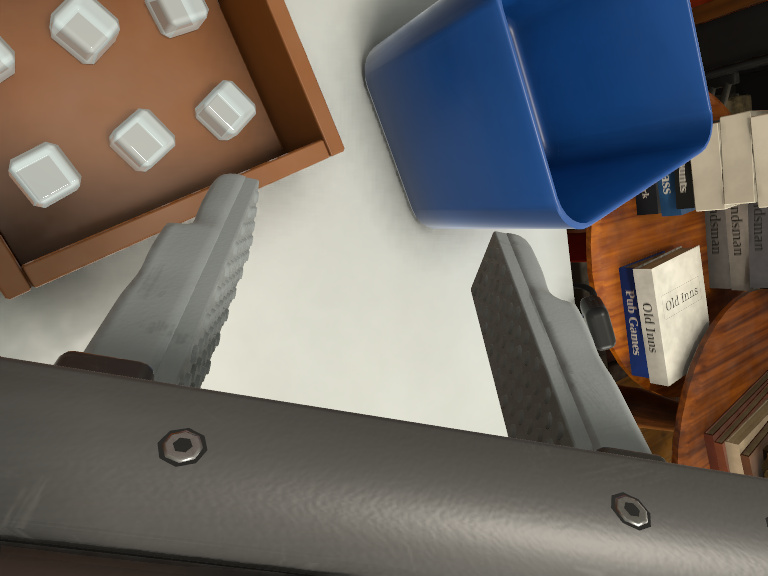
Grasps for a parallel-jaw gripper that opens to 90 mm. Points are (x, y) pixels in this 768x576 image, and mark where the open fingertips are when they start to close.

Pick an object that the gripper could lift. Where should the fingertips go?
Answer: [[104, 110], [174, 173]]

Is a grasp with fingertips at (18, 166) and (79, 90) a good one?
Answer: No

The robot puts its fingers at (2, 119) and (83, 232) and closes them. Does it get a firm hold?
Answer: Yes

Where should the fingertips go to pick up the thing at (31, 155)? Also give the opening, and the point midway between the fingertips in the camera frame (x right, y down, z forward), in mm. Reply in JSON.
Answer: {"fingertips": [[1, 202], [85, 154]], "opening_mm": 50, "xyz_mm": [-187, -61, 311]}

